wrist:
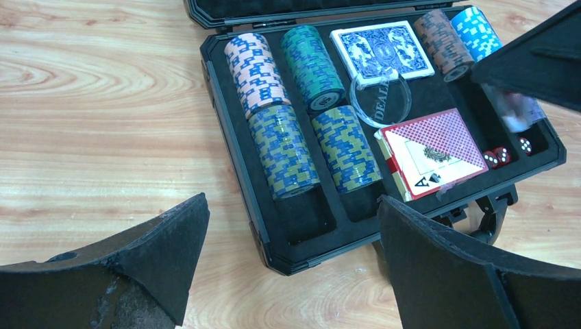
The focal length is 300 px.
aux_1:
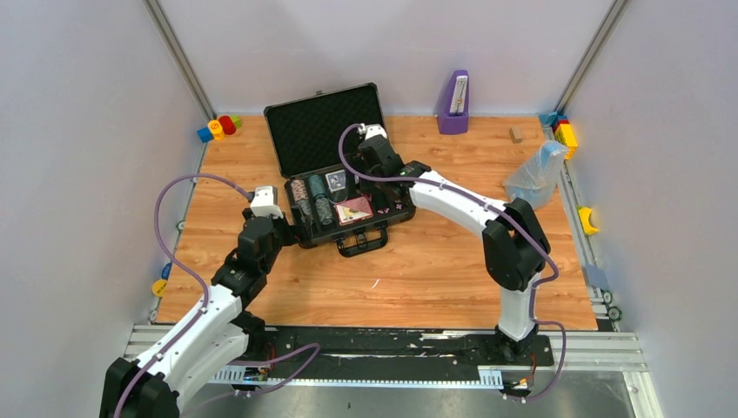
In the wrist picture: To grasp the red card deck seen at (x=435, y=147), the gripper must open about 2.5 inches.
